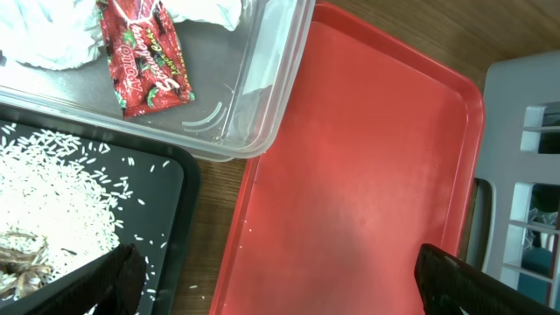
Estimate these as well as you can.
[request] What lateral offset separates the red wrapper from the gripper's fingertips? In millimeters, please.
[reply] left by 103 millimetres
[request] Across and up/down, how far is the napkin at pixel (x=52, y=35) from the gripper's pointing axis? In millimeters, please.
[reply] left by 153 millimetres / up by 63 millimetres
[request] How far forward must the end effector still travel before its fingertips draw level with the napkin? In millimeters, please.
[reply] about 135 millimetres
